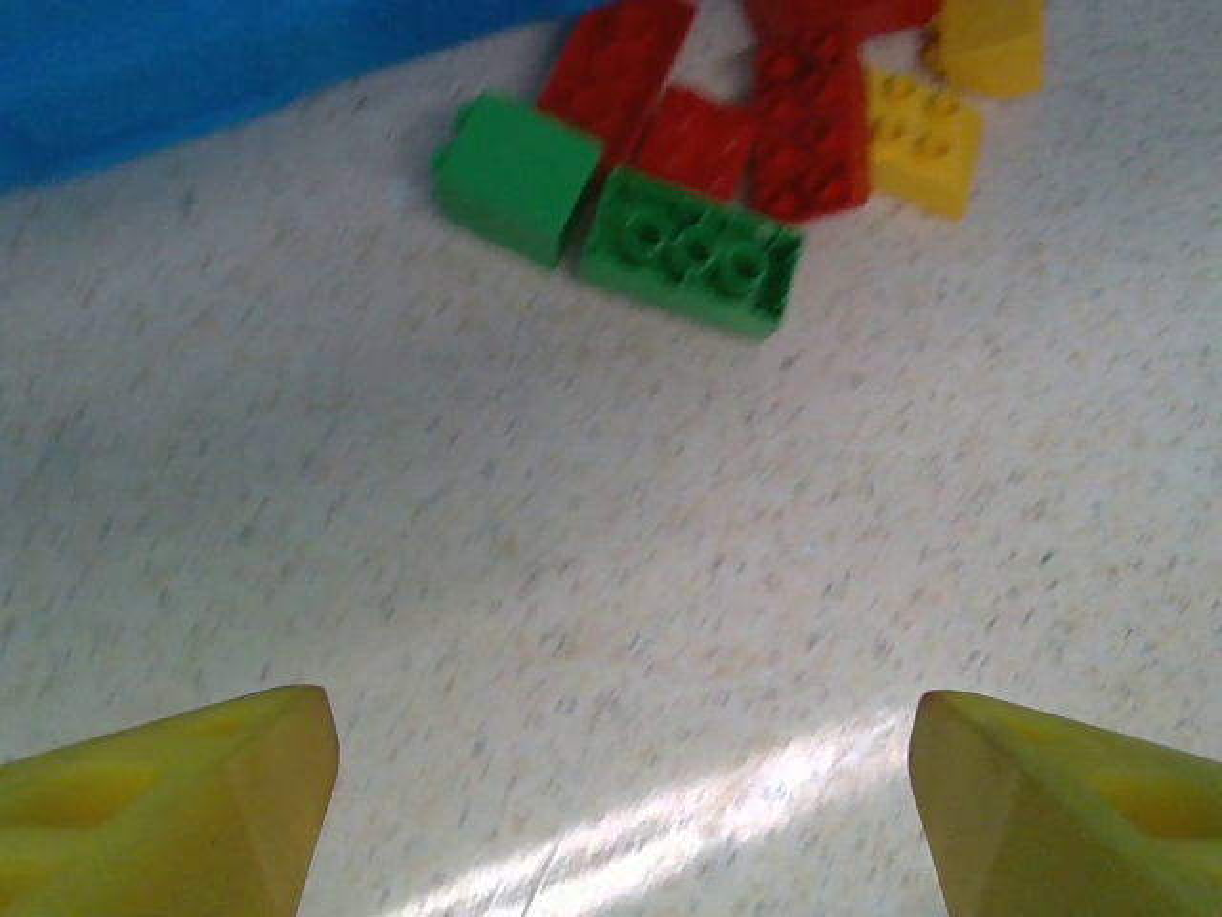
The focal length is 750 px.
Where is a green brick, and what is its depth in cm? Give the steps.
Pixel: (516, 170)
Opposite edges: (451, 143), (578, 206)
Size in the image = √((578 − 451)² + (206 − 143)²) = 142 px
Physical size ≈ 4.0 cm
Distance from the camera = focal length × physical size / size in the image = 750 × 4.0 / 142 = 21.1 cm
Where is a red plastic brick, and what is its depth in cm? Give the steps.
Pixel: (608, 77)
Opposite edges: (568, 46), (660, 92)
Size in the image = √((660 − 568)² + (92 − 46)²) = 103 px
Physical size ≈ 3.2 cm
Distance from the camera = focal length × physical size / size in the image = 750 × 3.2 / 103 = 23.3 cm
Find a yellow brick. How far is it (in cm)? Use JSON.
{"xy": [927, 132], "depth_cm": 24.4}
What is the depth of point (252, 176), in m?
0.231
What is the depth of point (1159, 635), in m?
0.251
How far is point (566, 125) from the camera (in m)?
0.225
